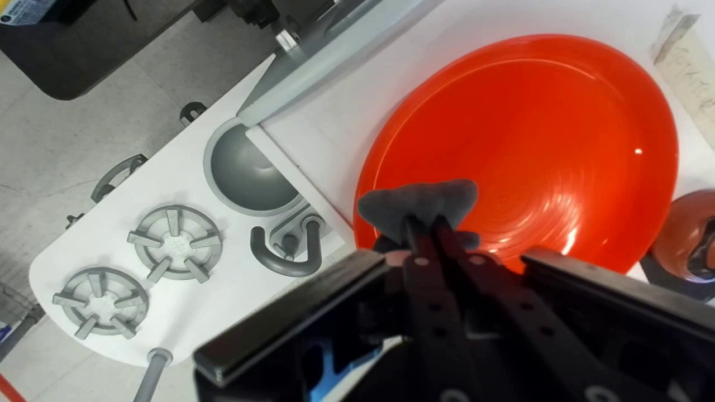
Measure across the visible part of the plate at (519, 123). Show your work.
Actual size ≈ 16.2 cm
Edge pixels: (384, 127), (676, 176)
Size in the image = √((676 - 384)² + (176 - 127)²) = 296 px
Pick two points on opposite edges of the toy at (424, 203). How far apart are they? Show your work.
Actual size ≈ 4.9 cm
Edge pixels: (372, 224), (476, 184)
Size in the image = √((476 - 372)² + (224 - 184)²) = 111 px
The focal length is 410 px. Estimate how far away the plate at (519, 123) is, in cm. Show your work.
Depth = focal length · actual size / size in the image = 410 · 16.2 / 296 = 22.4 cm
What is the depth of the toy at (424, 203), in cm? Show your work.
Depth = focal length · actual size / size in the image = 410 · 4.9 / 111 = 18.1 cm
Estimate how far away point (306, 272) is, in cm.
51.7
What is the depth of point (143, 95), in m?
0.951
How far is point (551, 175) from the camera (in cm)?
24.3
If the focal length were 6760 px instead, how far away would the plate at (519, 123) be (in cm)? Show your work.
Depth = focal length · actual size / size in the image = 6760 · 16.2 / 296 = 370.0 cm
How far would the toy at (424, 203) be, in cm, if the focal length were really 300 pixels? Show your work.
Depth = focal length · actual size / size in the image = 300 · 4.9 / 111 = 13.2 cm
